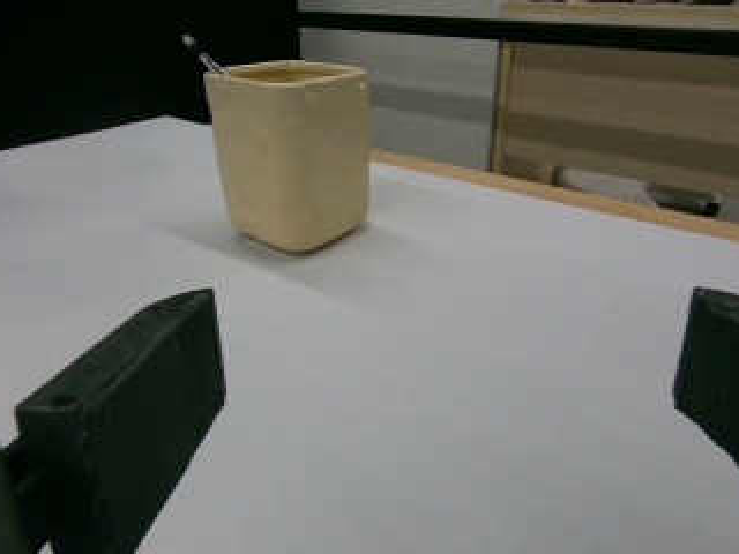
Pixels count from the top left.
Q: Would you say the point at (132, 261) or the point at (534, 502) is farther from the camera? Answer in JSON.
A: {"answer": "point at (132, 261)"}
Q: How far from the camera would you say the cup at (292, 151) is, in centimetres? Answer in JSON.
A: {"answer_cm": 29.4}
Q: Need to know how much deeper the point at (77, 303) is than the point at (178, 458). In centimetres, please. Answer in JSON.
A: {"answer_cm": 22.1}
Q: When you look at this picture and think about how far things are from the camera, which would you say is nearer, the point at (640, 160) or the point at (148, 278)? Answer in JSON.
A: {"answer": "point at (148, 278)"}
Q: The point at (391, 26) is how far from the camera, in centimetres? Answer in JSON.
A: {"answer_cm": 120.1}
